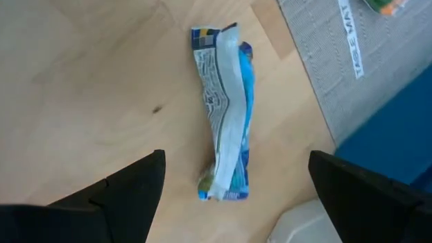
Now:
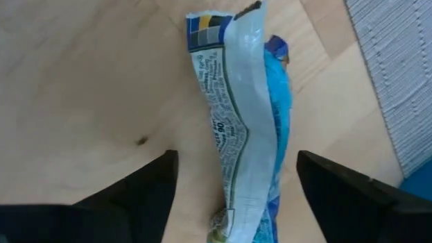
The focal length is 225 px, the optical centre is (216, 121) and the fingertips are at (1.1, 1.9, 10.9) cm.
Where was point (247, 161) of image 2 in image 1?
[228, 121]
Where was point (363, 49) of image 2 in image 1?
[300, 54]
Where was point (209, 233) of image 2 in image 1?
[200, 182]
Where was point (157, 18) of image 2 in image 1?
[173, 28]
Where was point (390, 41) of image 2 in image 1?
[317, 49]
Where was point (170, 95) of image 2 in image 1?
[177, 78]
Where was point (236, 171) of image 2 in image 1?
[220, 128]
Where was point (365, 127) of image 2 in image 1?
[306, 108]
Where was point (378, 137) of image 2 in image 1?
[316, 116]
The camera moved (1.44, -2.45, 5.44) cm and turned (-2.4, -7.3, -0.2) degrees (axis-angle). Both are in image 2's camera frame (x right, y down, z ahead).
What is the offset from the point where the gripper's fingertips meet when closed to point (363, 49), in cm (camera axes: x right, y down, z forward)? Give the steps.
Same point in image 1: (300, 54)
Lens distortion: small
Corrected for the turn = (300, 54) rotated by (2.4, 7.3, 0.2) degrees = (336, 40)
Shift in x = 336 - 363 = -27 px
Pixels from centre = 336 - 216 = 120 px
Depth = (focal length × move right - pixels from centre × move ahead) / shift = (225 × 1.44 - 120 × 5.44) / (-27) = (324 - 652.8) / (-27) = -328.8 / (-27) = 12.2 cm
Right of the camera = (x - centre x) × depth / focal length = (363 - 216) × 12.2 / 225 = 8.0 cm
Down from the camera = (y - centre y) × depth / focal length = (49 - 121) × 12.2 / 225 = -3.9 cm
Offset = (right, down, depth) - fingertips = (8.0, -3.9, 12.2) - (1.1, 1.9, 10.9) = (6.9, -5.8, 1.3) cm
Would closing now pinch that exact spot? no
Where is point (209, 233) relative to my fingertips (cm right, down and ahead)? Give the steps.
Same point in image 1: (200, 182)
Lens distortion: small
Corrected for the turn = (200, 182) rotated by (2.4, 7.3, 0.2) degrees = (229, 172)
Shift in y = 172 - 233 = -61 px
Pixels from centre = 172 - 121 = 51 px
Depth = (focal length × move down - pixels from centre × move ahead) / shift = (225 × (-2.45) - 51 × 5.44) / (-61) = (-551.25 - 277.44) / (-61) = -828.69 / (-61) = 13.6 cm
Right of the camera = (x - centre x) × depth / focal length = (209 - 216) × 13.6 / 225 = -0.4 cm
Down from the camera = (y - centre y) × depth / focal length = (233 - 121) × 13.6 / 225 = 6.8 cm
Offset = (right, down, depth) - fingertips = (-0.4, 6.8, 13.6) - (1.1, 1.9, 10.9) = (-1.5, 4.9, 2.7) cm
Would closing now pinch that exact spot? no
